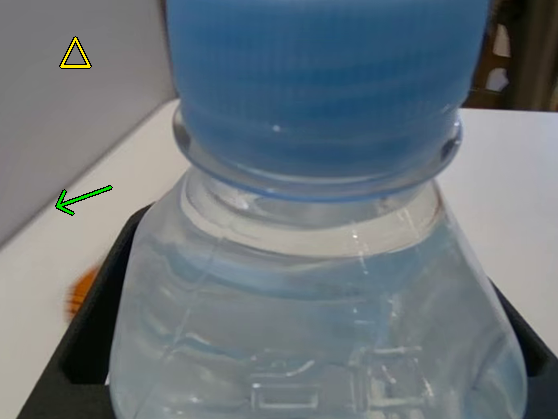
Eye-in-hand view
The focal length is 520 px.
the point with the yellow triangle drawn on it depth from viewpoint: 45 cm
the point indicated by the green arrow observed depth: 44 cm
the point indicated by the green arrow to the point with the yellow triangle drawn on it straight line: 13 cm
